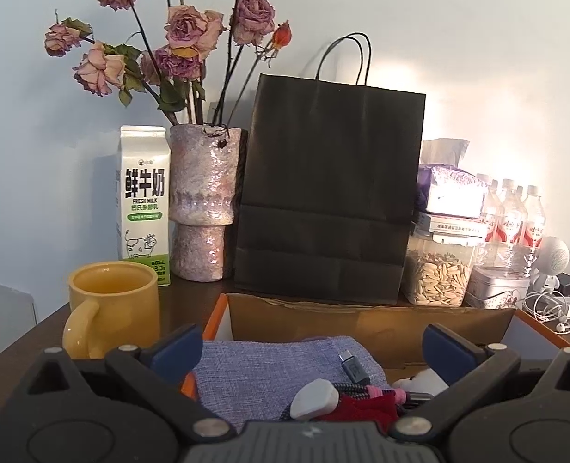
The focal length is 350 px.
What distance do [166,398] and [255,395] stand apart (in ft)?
0.441

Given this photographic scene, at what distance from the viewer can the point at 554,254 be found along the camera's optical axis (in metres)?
0.530

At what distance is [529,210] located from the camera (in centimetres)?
55.4

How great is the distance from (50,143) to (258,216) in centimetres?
52.1

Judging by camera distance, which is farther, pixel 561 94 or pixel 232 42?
pixel 561 94

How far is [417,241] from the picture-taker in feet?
1.635

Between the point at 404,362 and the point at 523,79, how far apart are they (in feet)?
2.000

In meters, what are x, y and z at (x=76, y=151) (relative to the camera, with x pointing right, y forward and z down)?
(-0.438, 0.612, -0.167)

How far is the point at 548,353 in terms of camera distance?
253 mm

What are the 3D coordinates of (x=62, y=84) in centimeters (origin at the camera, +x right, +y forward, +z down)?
(-48.7, 58.5, -31.8)

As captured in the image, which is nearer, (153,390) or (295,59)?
(153,390)

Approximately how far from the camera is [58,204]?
636mm

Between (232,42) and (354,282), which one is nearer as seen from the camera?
(232,42)

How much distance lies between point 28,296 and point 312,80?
0.816m

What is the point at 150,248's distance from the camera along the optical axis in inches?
18.51

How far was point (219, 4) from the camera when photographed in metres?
0.538

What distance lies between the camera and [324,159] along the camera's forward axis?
487mm
